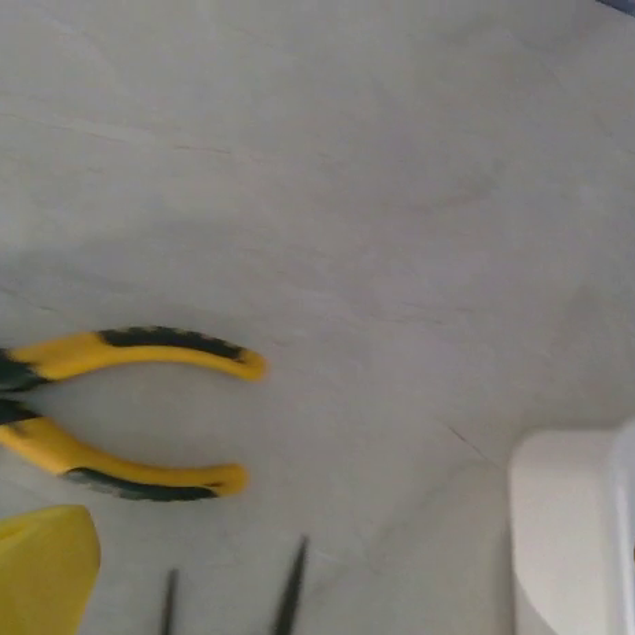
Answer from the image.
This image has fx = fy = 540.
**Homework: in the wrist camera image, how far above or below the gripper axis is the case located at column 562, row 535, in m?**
Down by 0.101 m.

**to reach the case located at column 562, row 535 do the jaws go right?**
Yes.

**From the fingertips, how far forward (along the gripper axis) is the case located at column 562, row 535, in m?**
0.094 m.

